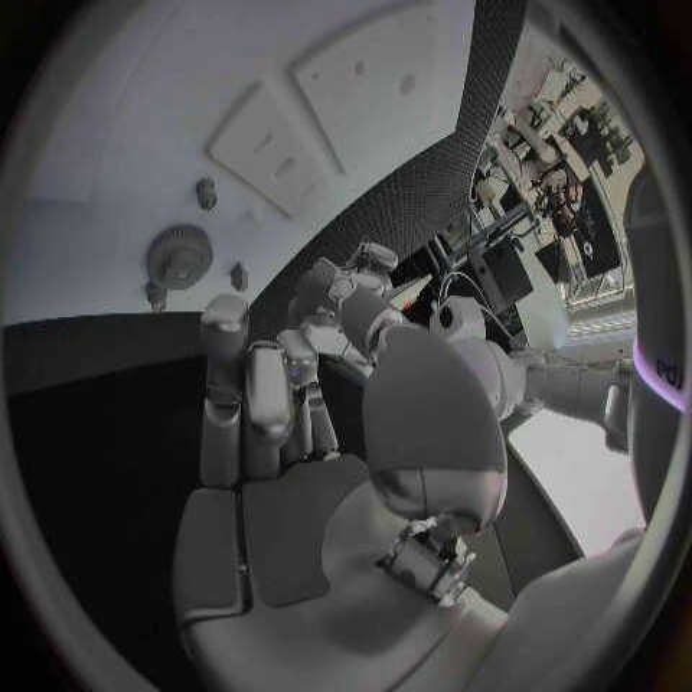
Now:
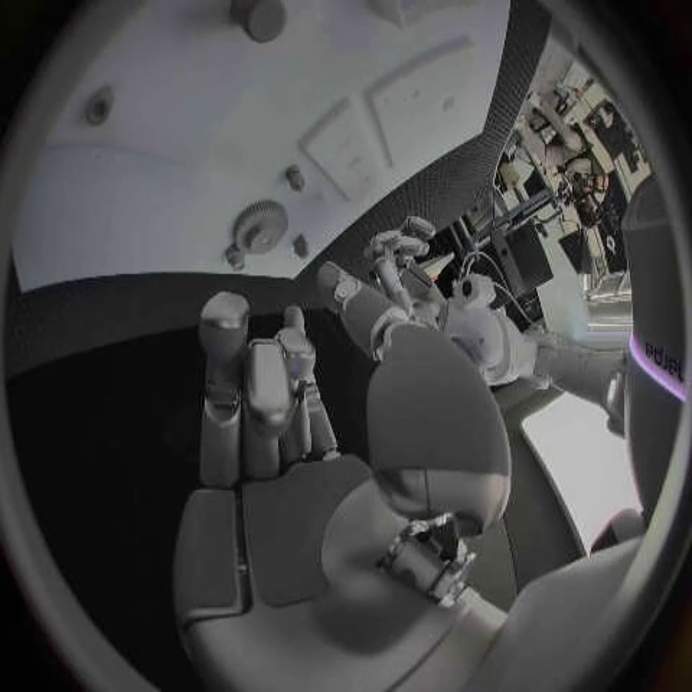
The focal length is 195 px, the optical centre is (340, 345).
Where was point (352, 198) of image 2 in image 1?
[295, 214]
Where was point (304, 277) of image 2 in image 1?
[257, 307]
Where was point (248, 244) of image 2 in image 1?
[162, 280]
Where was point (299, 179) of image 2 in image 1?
[209, 195]
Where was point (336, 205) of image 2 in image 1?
[275, 225]
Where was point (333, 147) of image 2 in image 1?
[250, 147]
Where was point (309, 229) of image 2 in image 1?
[245, 257]
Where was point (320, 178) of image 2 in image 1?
[246, 191]
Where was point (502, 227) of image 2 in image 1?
[479, 244]
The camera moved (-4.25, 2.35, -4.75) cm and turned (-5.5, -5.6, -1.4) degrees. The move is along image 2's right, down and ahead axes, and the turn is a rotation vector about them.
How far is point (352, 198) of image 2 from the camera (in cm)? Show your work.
Same point in image 1: (295, 214)
Lens distortion: too large to triangulate
Depth by eye: about 22.1 cm
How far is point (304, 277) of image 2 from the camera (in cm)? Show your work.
Same point in image 1: (257, 307)
Lens distortion: too large to triangulate
Depth by eye: about 39.9 cm
